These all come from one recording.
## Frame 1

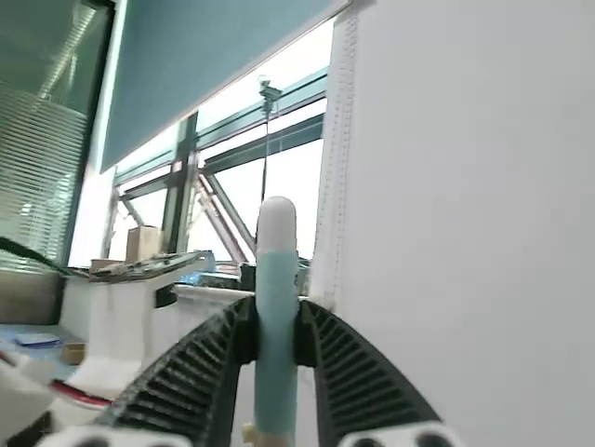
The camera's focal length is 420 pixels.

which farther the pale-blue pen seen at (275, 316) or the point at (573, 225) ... the point at (573, 225)
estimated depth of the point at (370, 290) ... 0.614 meters
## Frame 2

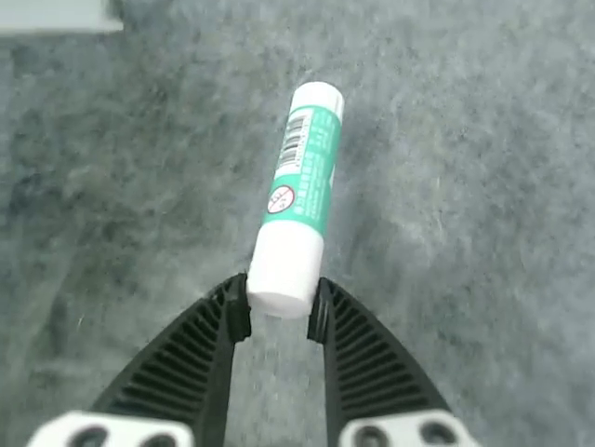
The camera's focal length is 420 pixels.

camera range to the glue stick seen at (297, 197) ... 0.145 meters
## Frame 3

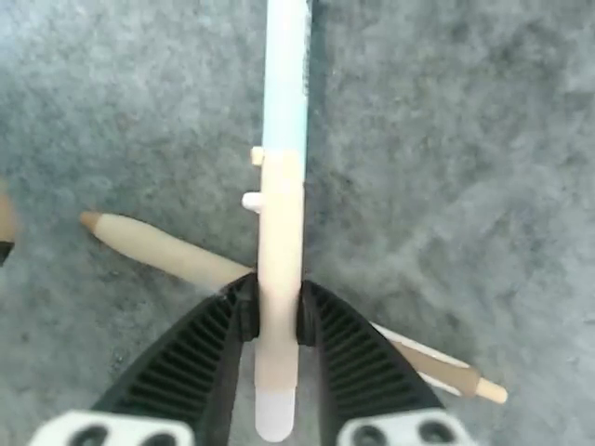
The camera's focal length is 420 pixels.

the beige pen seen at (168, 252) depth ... 0.128 meters
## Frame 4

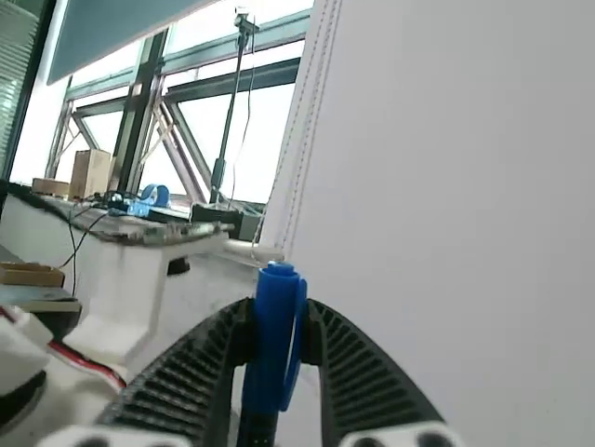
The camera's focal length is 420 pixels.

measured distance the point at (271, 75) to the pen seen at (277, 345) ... 1.020 meters
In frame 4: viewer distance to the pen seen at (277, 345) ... 0.124 meters
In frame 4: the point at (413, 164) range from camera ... 0.543 meters
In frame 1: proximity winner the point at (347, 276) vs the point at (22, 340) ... the point at (347, 276)
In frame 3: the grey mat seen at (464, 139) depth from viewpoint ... 0.133 meters
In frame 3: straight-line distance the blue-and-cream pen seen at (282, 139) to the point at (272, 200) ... 0.017 meters
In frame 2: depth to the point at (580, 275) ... 0.206 meters
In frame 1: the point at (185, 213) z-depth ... 1.483 meters
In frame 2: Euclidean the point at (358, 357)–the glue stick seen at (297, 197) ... 0.063 meters
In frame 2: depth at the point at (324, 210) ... 0.148 meters
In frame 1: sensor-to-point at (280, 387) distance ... 0.126 meters
